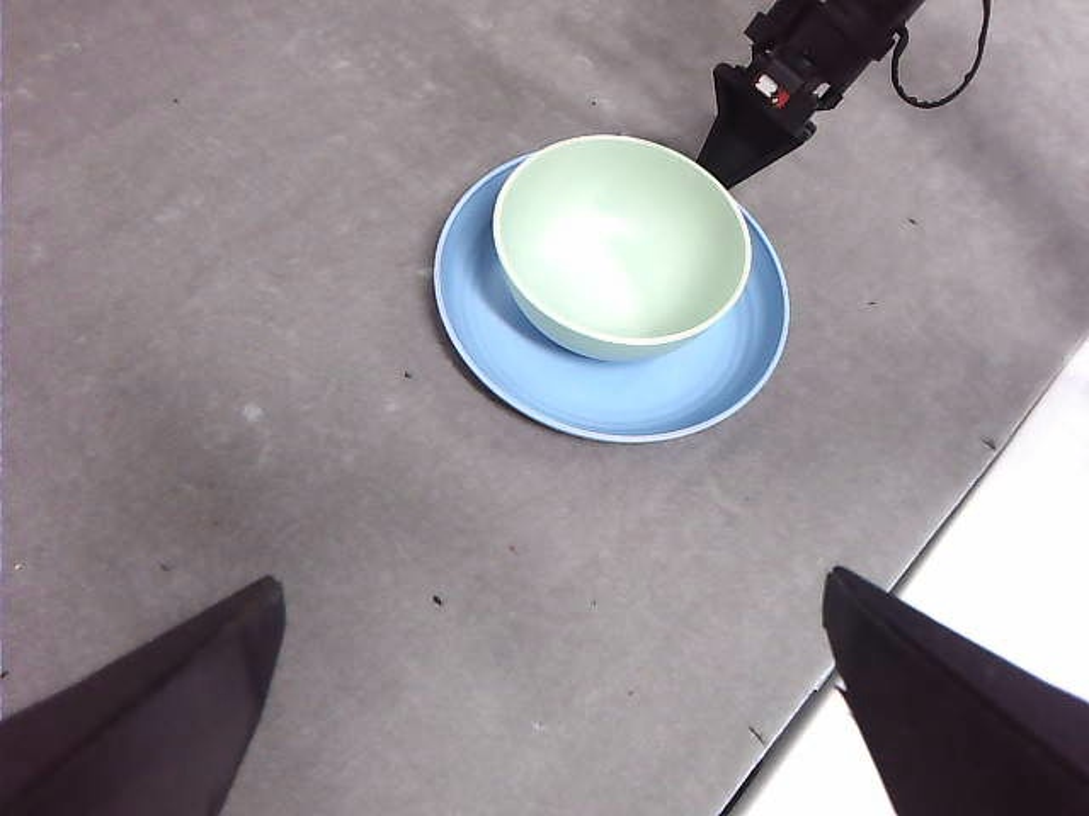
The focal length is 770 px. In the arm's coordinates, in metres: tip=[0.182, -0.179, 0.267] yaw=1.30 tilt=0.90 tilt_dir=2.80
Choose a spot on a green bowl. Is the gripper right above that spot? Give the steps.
Green bowl: at (621, 242)
Going straight down, the gripper lands at: (512, 774)
Gap right in the image ≈ 0.058 m
Gap up in the image ≈ 0.289 m
Image right, in the arm's axes = (cos(yaw), sin(yaw)) = (cos(1.30), sin(1.30)) = (0.267, 0.964)
Image up, in the arm's axes = (-sin(yaw), cos(yaw)) = (-0.964, 0.267)
Move = gap right × image right + gap up × image up = 0.058 × (0.267, 0.964) + 0.289 × (-0.964, 0.267) = (-0.263, 0.133) m
Target = tip + move = (0.182, -0.179) + (-0.263, 0.133) = (-0.081, -0.046) m
Distance to move = √((-0.263)² + 0.133²) = 0.295 m
Lined up (within 0.02 m)? 0.295 ≥ 0.02, so no
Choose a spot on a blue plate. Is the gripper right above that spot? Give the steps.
Blue plate: at (674, 395)
Going straight down, the gripper lands at: (512, 774)
Gap right in the image ≈ 0.085 m
Gap up in the image ≈ 0.189 m
Image right, in the arm's axes = (cos(yaw), sin(yaw)) = (cos(1.30), sin(1.30)) = (0.267, 0.964)
Image up, in the arm's axes = (-sin(yaw), cos(yaw)) = (-0.964, 0.267)
Move = gap right × image right + gap up × image up = 0.085 × (0.267, 0.964) + 0.189 × (-0.964, 0.267) = (-0.160, 0.132) m
Target = tip + move = (0.182, -0.179) + (-0.160, 0.132) = (0.022, -0.047) m
Distance to move = √((-0.160)² + 0.132²) = 0.207 m
Lined up (within 0.02 m)? 0.207 ≥ 0.02, so no
